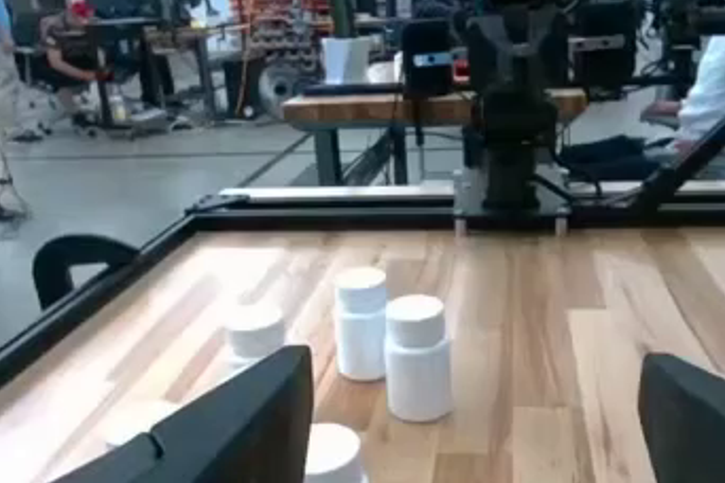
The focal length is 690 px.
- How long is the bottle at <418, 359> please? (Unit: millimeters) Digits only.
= 79
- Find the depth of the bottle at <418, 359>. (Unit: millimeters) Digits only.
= 413
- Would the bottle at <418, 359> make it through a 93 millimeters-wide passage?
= Yes.
